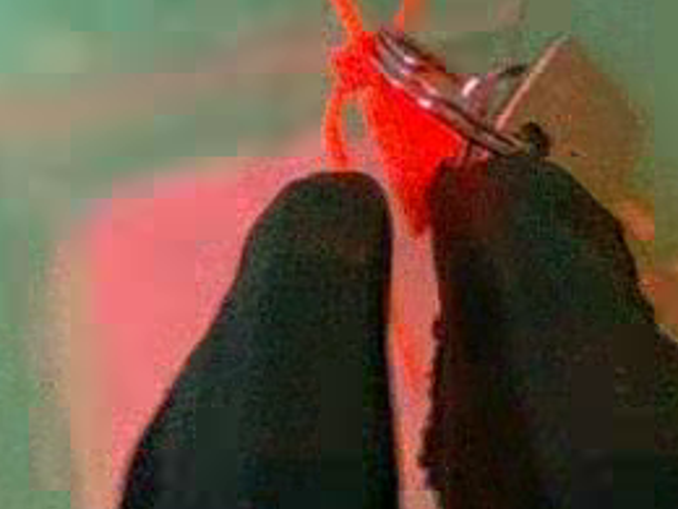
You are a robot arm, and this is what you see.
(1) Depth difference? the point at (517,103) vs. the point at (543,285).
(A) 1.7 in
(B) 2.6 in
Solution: (A)
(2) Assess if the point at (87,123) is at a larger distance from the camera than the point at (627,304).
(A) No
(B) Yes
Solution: (B)
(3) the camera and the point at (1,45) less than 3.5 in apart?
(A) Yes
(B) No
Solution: (B)
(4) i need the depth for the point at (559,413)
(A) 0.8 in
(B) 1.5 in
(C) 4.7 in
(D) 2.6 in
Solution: (D)
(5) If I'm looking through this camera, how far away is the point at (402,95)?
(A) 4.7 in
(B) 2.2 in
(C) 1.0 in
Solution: (A)
